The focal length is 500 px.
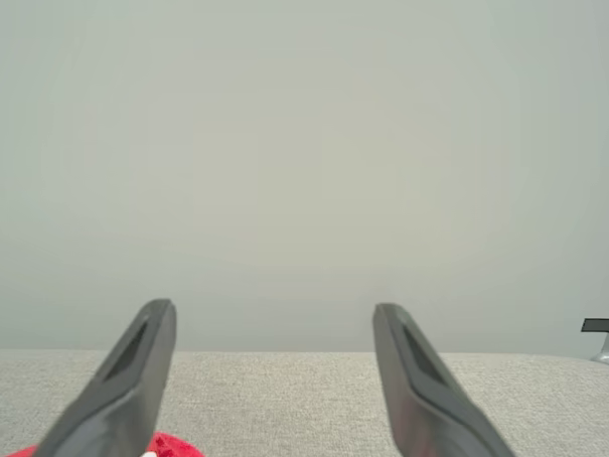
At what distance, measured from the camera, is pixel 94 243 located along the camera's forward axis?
0.59 m

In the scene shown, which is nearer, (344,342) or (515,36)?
(515,36)

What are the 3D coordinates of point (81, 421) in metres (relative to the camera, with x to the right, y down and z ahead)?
(-0.035, 0.030, 0.072)

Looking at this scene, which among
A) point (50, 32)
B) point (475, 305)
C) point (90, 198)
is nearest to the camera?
point (50, 32)

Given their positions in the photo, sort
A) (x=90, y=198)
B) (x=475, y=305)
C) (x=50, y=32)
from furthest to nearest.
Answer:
(x=475, y=305)
(x=90, y=198)
(x=50, y=32)

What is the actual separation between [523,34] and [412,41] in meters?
0.11

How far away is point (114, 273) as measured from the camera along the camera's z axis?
602 mm

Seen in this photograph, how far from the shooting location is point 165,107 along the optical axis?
1.764 feet

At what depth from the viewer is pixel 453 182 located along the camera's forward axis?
58.0 centimetres

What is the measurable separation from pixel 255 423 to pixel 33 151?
0.42 m

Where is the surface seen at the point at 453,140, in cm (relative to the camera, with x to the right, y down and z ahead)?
(16.0, -9.4, 56.2)

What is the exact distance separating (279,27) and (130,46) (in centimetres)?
15.6

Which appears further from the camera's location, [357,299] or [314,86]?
[357,299]

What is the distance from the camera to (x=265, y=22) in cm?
51.3

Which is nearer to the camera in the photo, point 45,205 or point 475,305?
point 45,205

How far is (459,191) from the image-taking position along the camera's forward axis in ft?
1.92

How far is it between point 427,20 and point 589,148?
0.750 ft

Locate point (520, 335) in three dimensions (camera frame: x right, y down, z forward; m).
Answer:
(0.278, 0.140, 0.655)

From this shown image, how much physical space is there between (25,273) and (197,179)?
263 millimetres

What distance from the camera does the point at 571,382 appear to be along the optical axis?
16.04 inches

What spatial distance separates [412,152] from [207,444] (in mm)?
389

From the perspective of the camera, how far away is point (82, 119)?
538 millimetres

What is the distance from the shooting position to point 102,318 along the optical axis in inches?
24.52
